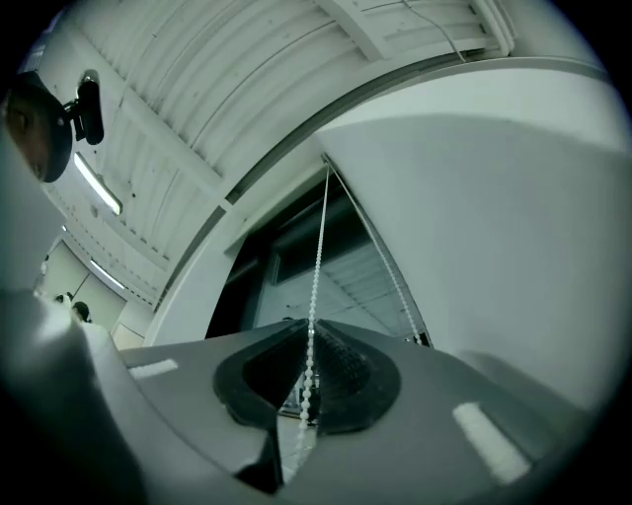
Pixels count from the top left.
If you stretched a string from the point at [223, 151] straight to the point at [215, 125], how long would it be? Reply in plain English. Answer: Roughly 22.2 centimetres.
If you stretched a string from the point at [389, 282] straight to the point at [339, 194], how long would it be? Reply in plain English. Answer: Roughly 187.0 centimetres.
If you stretched a string from the point at [220, 210] straight to the point at [326, 170], how long would it be? Reply in plain English. Answer: Roughly 95.4 centimetres.
